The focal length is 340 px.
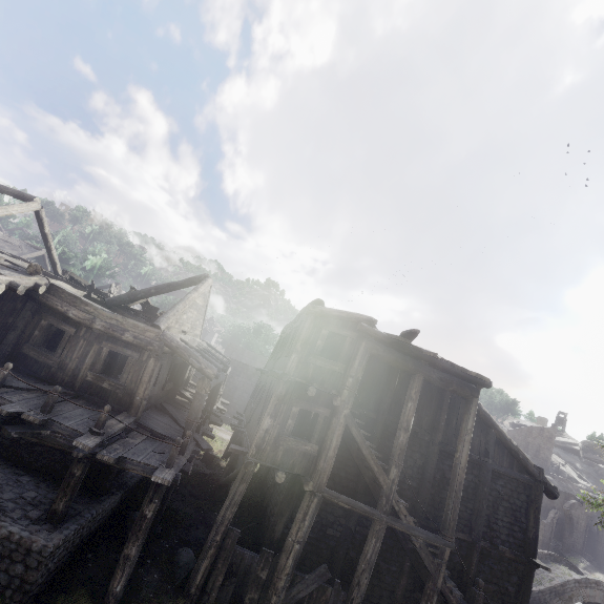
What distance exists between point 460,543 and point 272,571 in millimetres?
7862

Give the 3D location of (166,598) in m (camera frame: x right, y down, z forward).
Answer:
(-3.85, 8.41, 9.33)

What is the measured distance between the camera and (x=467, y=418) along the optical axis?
40.0ft

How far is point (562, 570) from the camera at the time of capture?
30166 millimetres

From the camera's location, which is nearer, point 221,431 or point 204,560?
point 204,560

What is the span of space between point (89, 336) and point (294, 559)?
9864 millimetres

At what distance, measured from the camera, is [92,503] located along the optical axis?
33.2 ft

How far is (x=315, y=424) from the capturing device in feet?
37.1

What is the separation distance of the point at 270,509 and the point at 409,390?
25.0 ft

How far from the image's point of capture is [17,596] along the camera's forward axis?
23.9 ft

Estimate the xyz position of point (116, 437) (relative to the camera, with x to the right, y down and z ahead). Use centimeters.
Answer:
(-556, 408, 980)

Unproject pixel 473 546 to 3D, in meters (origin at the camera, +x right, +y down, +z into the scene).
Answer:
(6.59, 9.49, 13.22)

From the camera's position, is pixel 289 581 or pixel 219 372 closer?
pixel 289 581

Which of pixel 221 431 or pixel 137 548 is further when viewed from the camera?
pixel 221 431

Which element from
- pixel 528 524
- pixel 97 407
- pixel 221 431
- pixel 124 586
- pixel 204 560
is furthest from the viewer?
pixel 221 431

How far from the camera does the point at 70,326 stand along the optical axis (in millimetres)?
11594

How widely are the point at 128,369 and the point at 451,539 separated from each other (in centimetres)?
1215

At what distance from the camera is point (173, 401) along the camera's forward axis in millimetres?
15819

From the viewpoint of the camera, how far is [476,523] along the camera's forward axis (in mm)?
13452

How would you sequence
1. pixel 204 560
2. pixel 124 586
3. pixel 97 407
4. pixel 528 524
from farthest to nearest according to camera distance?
pixel 528 524 > pixel 97 407 > pixel 204 560 > pixel 124 586

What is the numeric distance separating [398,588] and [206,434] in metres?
9.17

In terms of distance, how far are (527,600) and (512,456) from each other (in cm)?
509

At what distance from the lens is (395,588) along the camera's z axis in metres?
12.5
